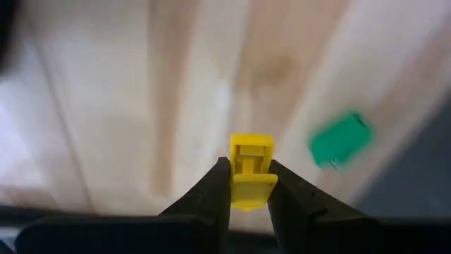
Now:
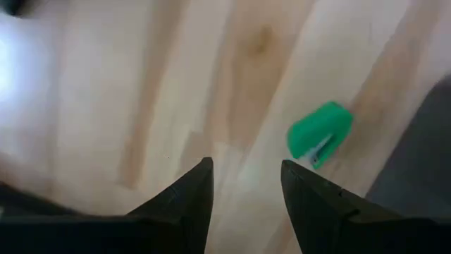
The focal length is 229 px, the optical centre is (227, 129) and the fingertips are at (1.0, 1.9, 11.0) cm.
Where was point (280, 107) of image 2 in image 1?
[301, 120]
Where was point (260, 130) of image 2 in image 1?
[283, 141]
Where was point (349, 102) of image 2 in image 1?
[370, 108]
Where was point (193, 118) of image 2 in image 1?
[215, 138]
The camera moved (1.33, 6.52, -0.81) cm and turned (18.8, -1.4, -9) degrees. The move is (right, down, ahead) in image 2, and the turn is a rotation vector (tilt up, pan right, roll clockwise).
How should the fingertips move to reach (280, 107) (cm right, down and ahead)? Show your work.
Same point in image 1: (301, 120)
Lens distortion: small
Corrected for the turn = (301, 120) rotated by (-18.8, 1.4, 9) degrees = (306, 210)
Shift in y = 210 - 107 = 103 px
Pixels from centre = 210 - 129 = 81 px
Depth = (focal length × move down - pixels from centre × move ahead) / shift = (229 × 6.52 - 81 × (-0.81)) / 103 = (1493.08 - (-65.61)) / 103 = 1558.69 / 103 = 15.1 cm
Right of the camera = (x - centre x) × depth / focal length = (280 - 227) × 15.1 / 229 = 3.5 cm
Down from the camera = (y - centre y) × depth / focal length = (107 - 129) × 15.1 / 229 = -1.5 cm
Offset = (right, down, depth) - fingertips = (3.5, -1.5, 15.1) - (1.0, 1.9, 11.0) = (2.5, -3.4, 4.1) cm
Between the fingers? no
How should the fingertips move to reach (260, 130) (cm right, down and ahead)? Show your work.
Same point in image 1: (283, 141)
Lens distortion: small
Corrected for the turn = (283, 141) rotated by (-18.8, 1.4, 9) degrees = (285, 231)
Shift in y = 231 - 130 = 101 px
Pixels from centre = 231 - 129 = 102 px
Depth = (focal length × move down - pixels from centre × move ahead) / shift = (229 × 6.52 - 102 × (-0.81)) / 101 = (1493.08 - (-82.62)) / 101 = 1575.7 / 101 = 15.6 cm
Right of the camera = (x - centre x) × depth / focal length = (260 - 227) × 15.6 / 229 = 2.2 cm
Down from the camera = (y - centre y) × depth / focal length = (130 - 129) × 15.6 / 229 = 0.1 cm
Offset = (right, down, depth) - fingertips = (2.2, 0.1, 15.6) - (1.0, 1.9, 11.0) = (1.2, -1.8, 4.6) cm
Between the fingers? no
